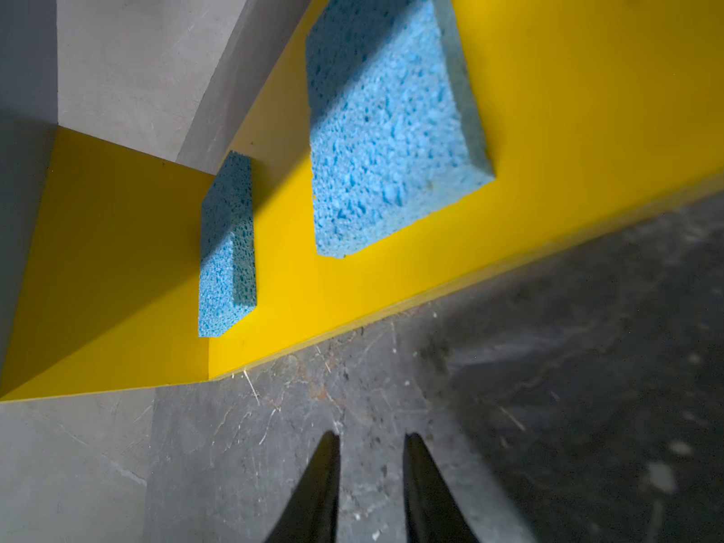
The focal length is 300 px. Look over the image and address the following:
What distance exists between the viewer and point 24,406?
0.464 meters

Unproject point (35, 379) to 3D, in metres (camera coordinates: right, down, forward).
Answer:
(-0.208, 0.064, 0.202)

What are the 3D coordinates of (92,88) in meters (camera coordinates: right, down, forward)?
(-0.413, -0.262, 0.485)

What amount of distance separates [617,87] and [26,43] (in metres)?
0.258

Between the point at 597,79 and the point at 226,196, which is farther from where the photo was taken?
the point at 226,196

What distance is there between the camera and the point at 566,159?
0.077m

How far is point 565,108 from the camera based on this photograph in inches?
3.08

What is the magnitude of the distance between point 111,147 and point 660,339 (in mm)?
372

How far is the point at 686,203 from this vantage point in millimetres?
66

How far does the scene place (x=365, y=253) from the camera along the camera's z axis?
5.17 inches

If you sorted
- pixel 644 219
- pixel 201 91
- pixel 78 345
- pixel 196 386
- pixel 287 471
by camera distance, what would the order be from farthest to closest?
pixel 201 91
pixel 196 386
pixel 78 345
pixel 287 471
pixel 644 219

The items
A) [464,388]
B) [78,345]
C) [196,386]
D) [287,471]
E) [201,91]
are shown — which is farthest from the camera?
[201,91]

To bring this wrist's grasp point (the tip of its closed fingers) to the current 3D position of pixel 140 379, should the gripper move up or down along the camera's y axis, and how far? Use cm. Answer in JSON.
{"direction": "down", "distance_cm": 2.5}

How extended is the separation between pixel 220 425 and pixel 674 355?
11.67 inches

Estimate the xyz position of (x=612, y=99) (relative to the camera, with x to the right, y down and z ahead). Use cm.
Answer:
(6.0, -3.9, 7.1)

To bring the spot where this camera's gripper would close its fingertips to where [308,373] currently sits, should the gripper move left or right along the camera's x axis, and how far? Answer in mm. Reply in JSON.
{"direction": "left", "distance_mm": 35}

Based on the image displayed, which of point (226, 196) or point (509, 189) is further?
point (226, 196)

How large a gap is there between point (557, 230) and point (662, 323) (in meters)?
0.030

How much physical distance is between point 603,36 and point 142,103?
2.103ft

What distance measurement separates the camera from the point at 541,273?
0.088 metres

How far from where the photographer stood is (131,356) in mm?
235

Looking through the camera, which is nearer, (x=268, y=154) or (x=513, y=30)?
(x=513, y=30)

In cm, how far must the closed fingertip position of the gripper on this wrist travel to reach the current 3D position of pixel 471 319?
4.9

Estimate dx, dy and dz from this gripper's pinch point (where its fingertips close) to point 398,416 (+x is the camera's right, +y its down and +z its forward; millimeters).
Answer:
(10, 4, 27)

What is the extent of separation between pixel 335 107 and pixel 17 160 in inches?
7.41

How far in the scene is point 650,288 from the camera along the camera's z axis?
0.229 ft

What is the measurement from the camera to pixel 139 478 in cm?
52.6
